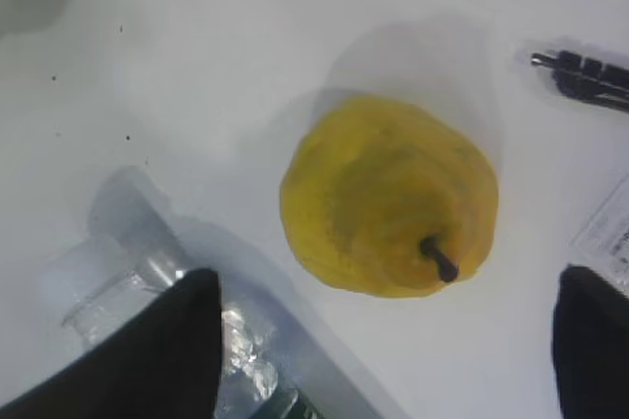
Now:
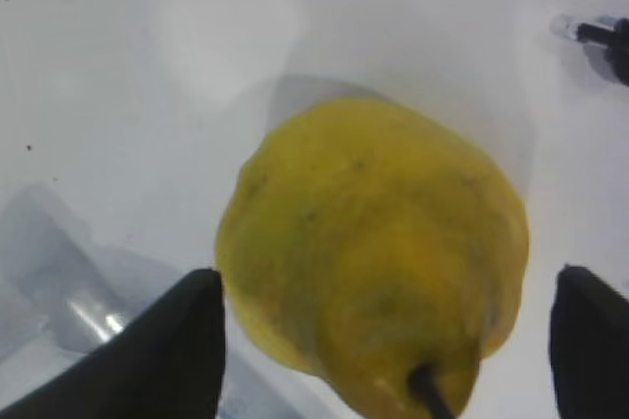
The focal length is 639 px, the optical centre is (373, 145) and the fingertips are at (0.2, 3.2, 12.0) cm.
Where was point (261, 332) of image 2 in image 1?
[315, 246]
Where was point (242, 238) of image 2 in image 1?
[305, 182]
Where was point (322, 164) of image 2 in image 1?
[360, 132]
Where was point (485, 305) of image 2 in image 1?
[468, 220]
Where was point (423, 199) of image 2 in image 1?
[428, 153]
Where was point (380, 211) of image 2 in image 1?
[401, 155]
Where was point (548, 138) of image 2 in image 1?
[513, 132]
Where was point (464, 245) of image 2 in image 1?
[455, 177]
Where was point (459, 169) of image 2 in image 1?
[451, 142]
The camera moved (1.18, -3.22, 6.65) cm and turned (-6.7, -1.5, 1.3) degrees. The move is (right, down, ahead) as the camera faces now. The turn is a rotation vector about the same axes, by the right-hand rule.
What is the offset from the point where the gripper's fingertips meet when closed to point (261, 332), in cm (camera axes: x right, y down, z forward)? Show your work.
Same point in image 1: (315, 246)
Lens distortion: small
Without the rotation = (315, 246) rotated by (6.7, 1.5, -1.3) degrees = (334, 171)
Parallax in y = 171 − 332 = -161 px
Pixels from centre = 171 − 145 = 26 px
Depth = (focal length × move down − pixels from centre × move ahead) ÷ parallax = (639 × (-3.22) − 26 × 6.65) ÷ (-161) = (-2057.58 − 172.9) ÷ (-161) = -2230.48 ÷ (-161) = 13.9 cm
Right of the camera = (x − centre x) × depth ÷ focal length = (261 − 373) × 13.9 ÷ 639 = -2.4 cm
Down from the camera = (y − centre y) × depth ÷ focal length = (332 − 145) × 13.9 ÷ 639 = 4.1 cm
From the fingertips = (right, down, depth) − fingertips = (-2.4, 4.1, 13.9) − (0.2, 3.2, 12.0) = (-2.6, 0.9, 1.9) cm
Between the fingers? maybe
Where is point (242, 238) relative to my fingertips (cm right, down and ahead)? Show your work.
Same point in image 1: (305, 182)
Lens distortion: small
Without the rotation = (305, 182) rotated by (6.7, 1.5, -1.3) degrees = (322, 109)
Parallax in y = 109 − 238 = -129 px
Pixels from centre = 109 − 145 = -36 px
Depth = (focal length × move down − pixels from centre × move ahead) ÷ parallax = (639 × (-3.22) − (-36) × 6.65) ÷ (-129) = (-2057.58 − (-239.4)) ÷ (-129) = -1818.18 ÷ (-129) = 14.1 cm
Right of the camera = (x − centre x) × depth ÷ focal length = (242 − 373) × 14.1 ÷ 639 = -2.9 cm
Down from the camera = (y − centre y) × depth ÷ focal length = (238 − 145) × 14.1 ÷ 639 = 2.1 cm
From the fingertips = (right, down, depth) − fingertips = (-2.9, 2.1, 14.1) − (0.2, 3.2, 12.0) = (-3.1, -1.1, 2.1) cm
Between the fingers? no
